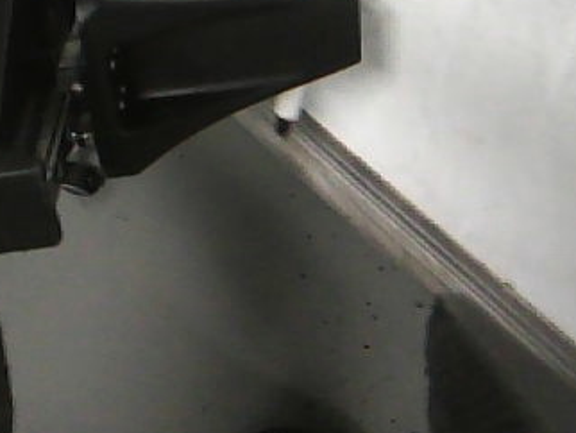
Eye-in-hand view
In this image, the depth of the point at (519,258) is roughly 242 mm.
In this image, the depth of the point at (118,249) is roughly 1389 mm.
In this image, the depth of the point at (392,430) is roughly 1183 mm.
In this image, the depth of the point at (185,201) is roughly 1373 mm.
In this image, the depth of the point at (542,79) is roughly 218 mm.
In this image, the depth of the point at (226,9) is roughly 214 mm.
